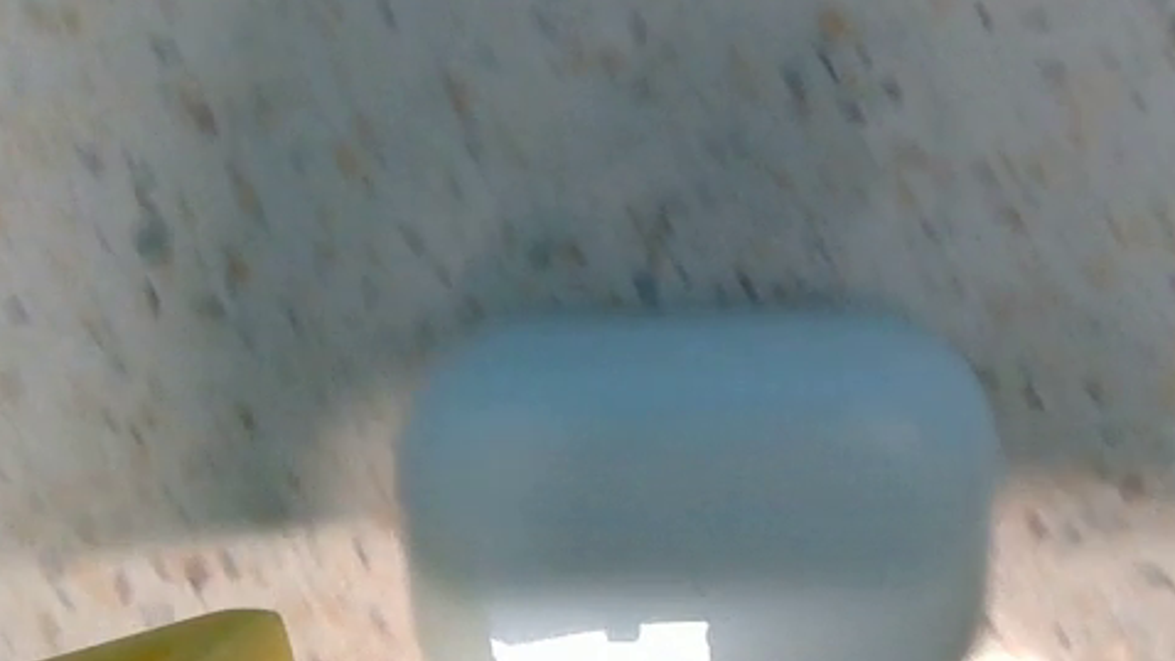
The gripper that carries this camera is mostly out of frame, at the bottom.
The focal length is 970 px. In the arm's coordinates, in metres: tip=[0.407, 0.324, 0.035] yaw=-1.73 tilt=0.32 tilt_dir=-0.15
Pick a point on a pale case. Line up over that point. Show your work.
Pale case: at (696, 512)
Where the gripper would land: (742, 659)
Error right in the picture ≈ -0.005 m
Error up in the picture ≈ 0.016 m
Picture right, in the arm's axes = (cos(yaw), sin(yaw)) = (cos(-1.73), sin(-1.73)) = (-0.159, -0.987)
Picture up, in the arm's axes = (-sin(yaw), cos(yaw)) = (0.987, -0.159)
Move = error right × picture right + error up × picture up = -0.005 × (-0.159, -0.987) + 0.016 × (0.987, -0.159) = (0.017, 0.002) m
Goal = tip + move = (0.407, 0.324) + (0.017, 0.002) = (0.424, 0.326) m
Length of the move = √(0.017² + 0.002²) = 0.017 m
Already lined up (within 0.02 m)? 0.017 < 0.02, so yes
